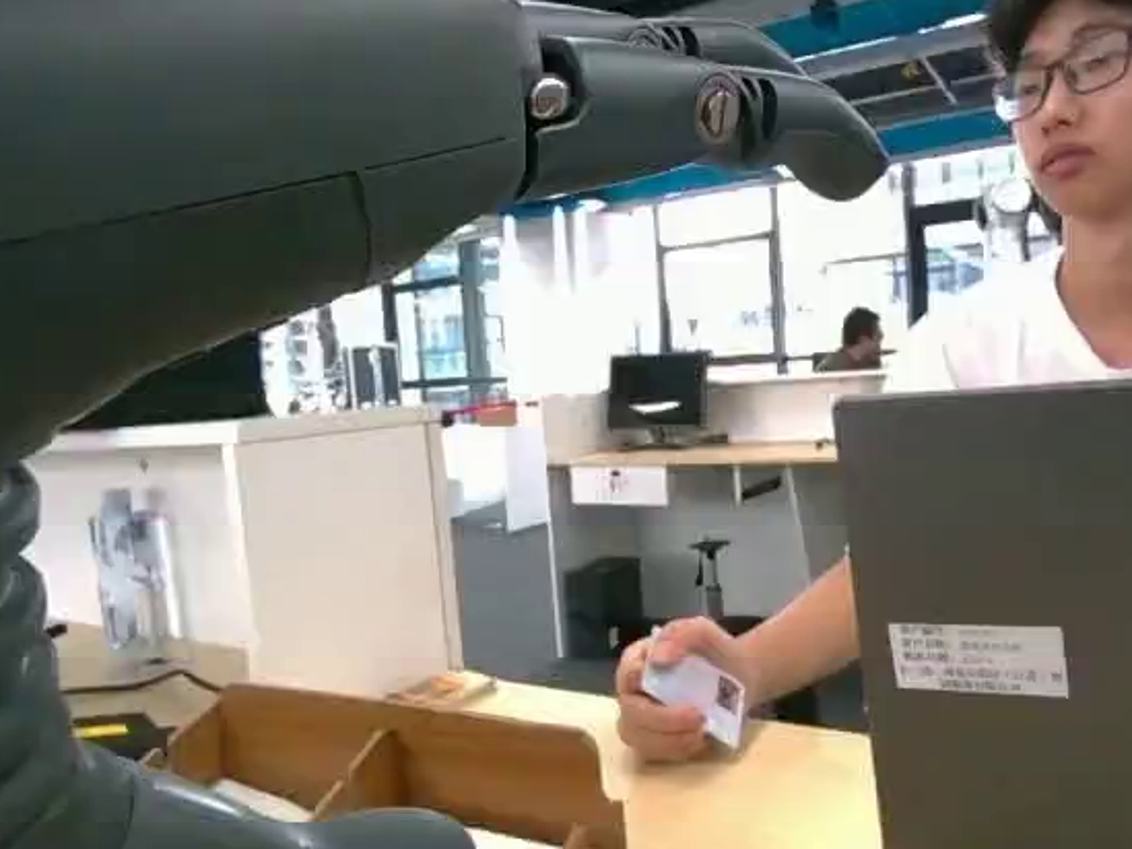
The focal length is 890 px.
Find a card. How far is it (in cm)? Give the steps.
Position in the image: (691, 687)
Edges: (664, 666), (742, 726)
Size in the image = sqrt((742 - 664)^2 + (726 - 666)^2) = 98 px
True size: about 6.8 cm
Depth = focal length * true size / size in the image = 890 * 6.8 / 98 = 61.8 cm
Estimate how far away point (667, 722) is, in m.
0.597
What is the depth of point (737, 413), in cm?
284.3
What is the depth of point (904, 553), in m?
0.336
